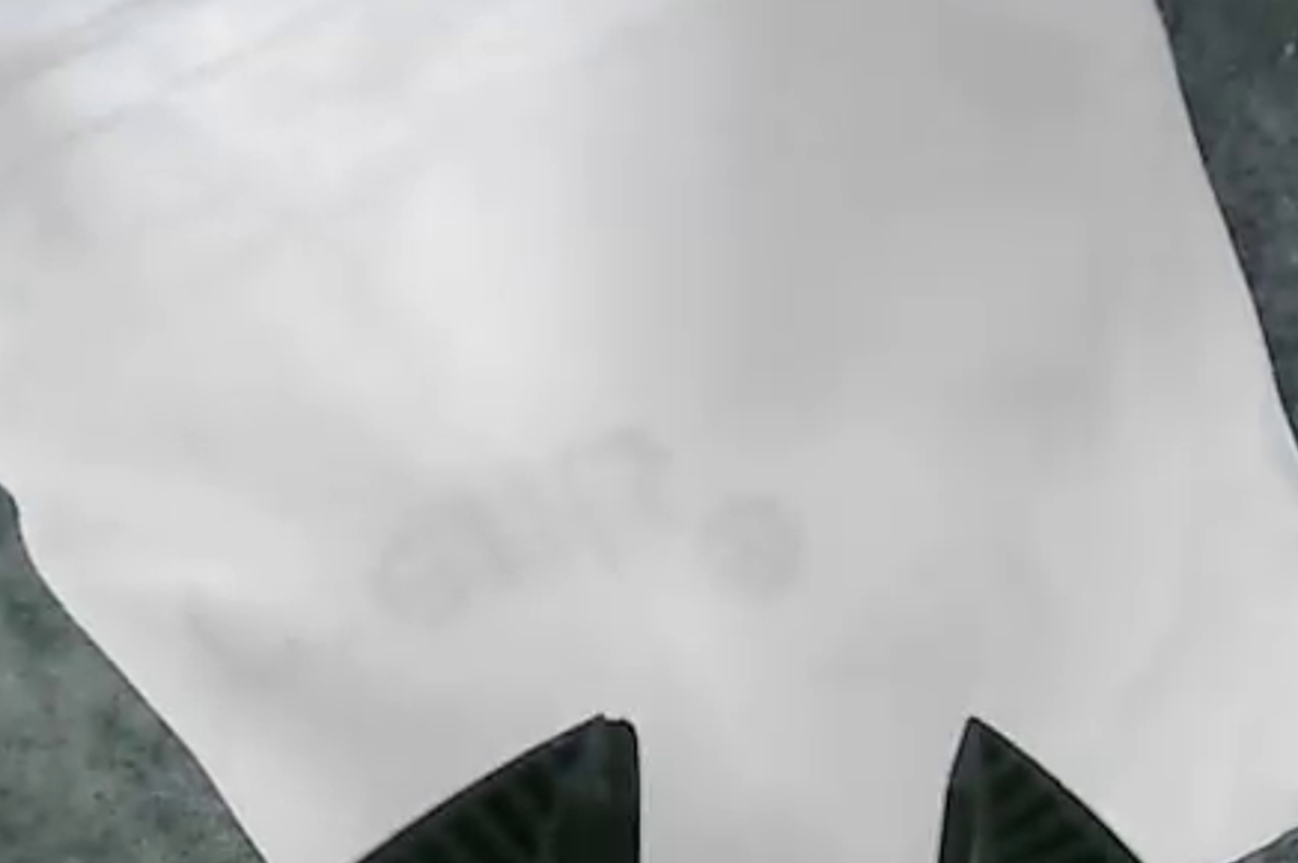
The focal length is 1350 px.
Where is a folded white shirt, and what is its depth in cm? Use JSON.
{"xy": [614, 334], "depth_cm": 17.0}
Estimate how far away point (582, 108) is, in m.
0.161
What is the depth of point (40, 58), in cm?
16.2
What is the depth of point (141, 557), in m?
0.179
